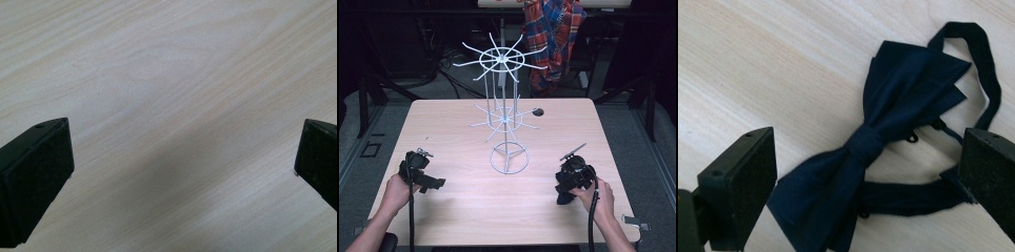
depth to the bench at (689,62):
0.146 m
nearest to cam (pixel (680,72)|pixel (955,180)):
pixel (955,180)
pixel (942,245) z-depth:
0.142 m
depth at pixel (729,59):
0.145 m
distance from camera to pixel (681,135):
0.146 m
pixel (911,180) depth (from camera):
0.142 m
